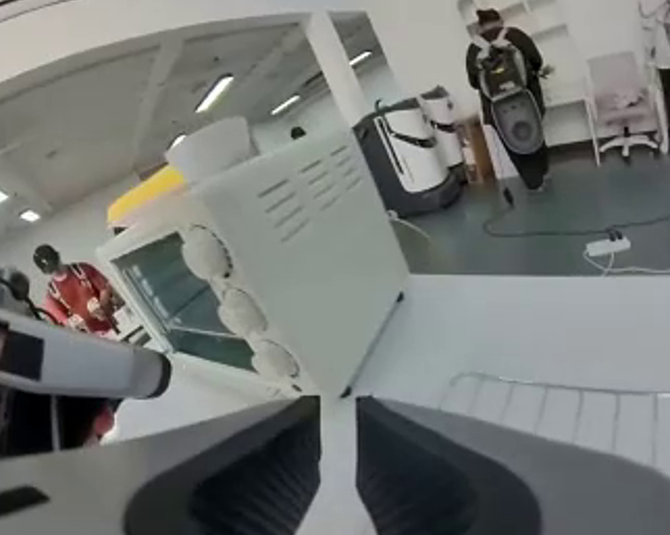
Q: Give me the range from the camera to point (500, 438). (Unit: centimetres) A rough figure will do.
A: 7 centimetres.
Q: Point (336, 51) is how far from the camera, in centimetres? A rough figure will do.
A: 299 centimetres.
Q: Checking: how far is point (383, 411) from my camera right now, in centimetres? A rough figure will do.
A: 10 centimetres.
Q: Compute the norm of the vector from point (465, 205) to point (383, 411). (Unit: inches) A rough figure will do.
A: 115 inches.
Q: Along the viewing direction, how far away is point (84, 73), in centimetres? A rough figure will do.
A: 211 centimetres.
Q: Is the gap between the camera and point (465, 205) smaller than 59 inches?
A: Nope.
